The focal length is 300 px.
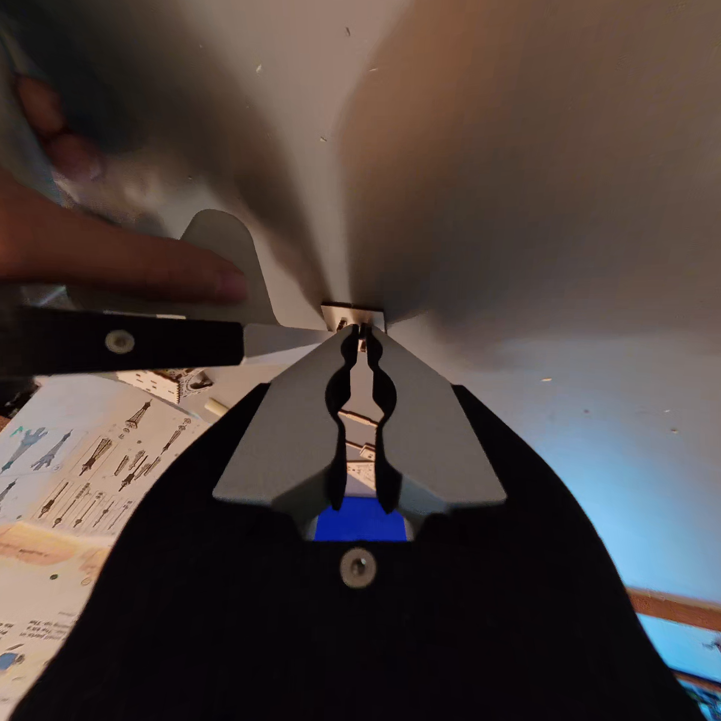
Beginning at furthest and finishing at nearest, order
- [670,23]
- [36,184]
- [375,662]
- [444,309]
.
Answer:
[444,309]
[36,184]
[670,23]
[375,662]

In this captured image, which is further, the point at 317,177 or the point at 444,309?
the point at 444,309

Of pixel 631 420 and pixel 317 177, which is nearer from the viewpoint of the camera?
pixel 317 177

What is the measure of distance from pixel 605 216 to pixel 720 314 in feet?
0.189

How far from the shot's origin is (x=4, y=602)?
323 millimetres

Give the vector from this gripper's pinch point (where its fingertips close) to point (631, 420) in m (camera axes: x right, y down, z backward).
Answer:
(0.140, 0.046, -0.004)

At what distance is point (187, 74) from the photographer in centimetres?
9.1

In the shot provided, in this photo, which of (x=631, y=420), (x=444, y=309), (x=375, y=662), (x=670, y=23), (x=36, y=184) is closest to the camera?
(x=375, y=662)

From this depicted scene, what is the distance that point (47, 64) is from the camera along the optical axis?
0.100 metres

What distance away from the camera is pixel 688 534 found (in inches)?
9.58

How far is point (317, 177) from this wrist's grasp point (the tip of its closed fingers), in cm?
7.0

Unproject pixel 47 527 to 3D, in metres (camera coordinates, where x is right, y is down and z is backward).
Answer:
(-0.322, 0.172, -0.311)

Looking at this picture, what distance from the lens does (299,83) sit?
0.086 meters

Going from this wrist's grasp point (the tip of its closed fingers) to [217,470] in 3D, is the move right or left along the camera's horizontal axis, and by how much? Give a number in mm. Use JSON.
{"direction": "left", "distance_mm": 33}

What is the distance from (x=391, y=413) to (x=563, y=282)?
82mm

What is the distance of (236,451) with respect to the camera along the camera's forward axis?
75 mm

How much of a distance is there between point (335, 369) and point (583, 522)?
0.074m

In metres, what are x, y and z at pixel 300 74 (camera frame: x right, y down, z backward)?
(-0.016, -0.079, -0.084)

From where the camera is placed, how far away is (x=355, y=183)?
103 mm

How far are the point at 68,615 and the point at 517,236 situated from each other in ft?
1.912

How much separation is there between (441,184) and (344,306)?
0.224 feet

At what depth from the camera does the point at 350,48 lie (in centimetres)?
7.7

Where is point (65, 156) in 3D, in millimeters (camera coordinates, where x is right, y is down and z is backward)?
(-94, -65, -97)

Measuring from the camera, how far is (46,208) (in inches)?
2.67

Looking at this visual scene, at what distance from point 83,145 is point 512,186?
13.8 centimetres

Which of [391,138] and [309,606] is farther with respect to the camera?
[391,138]

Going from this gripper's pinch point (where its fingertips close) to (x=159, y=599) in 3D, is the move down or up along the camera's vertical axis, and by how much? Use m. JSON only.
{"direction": "down", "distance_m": 0.051}
